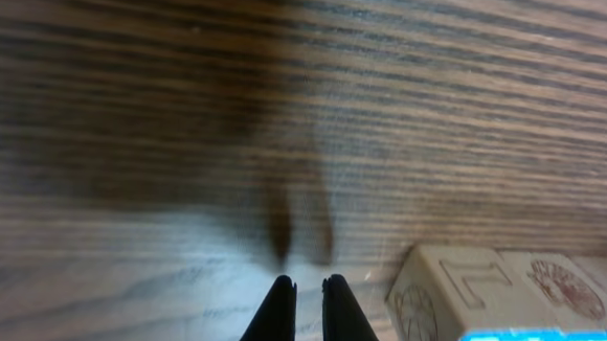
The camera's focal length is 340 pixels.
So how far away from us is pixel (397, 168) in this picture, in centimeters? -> Somewhere near 8.7 cm.
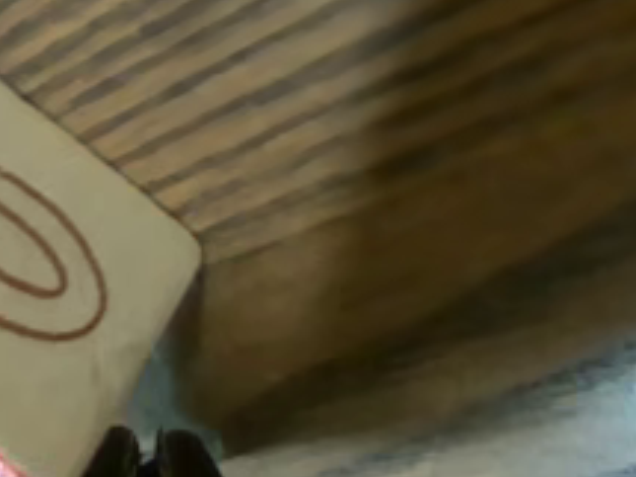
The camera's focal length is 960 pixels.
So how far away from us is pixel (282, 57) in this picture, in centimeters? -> Somewhere near 7.6 cm.
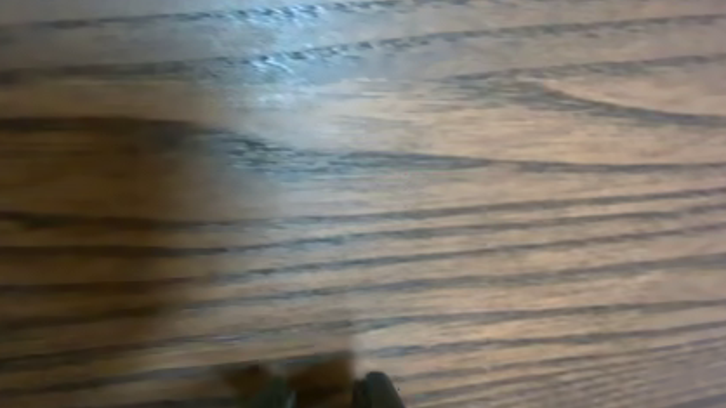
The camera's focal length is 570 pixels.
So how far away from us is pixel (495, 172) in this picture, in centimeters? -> Somewhere near 10.8 cm.
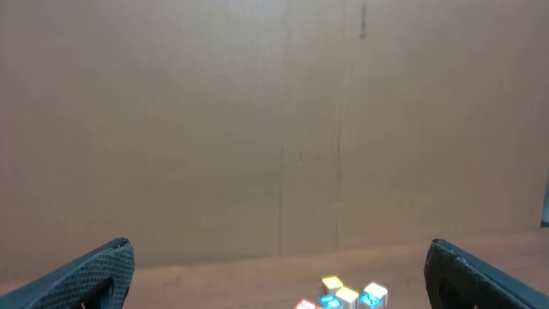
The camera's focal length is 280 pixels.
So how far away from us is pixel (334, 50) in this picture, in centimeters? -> Somewhere near 65.2 cm.
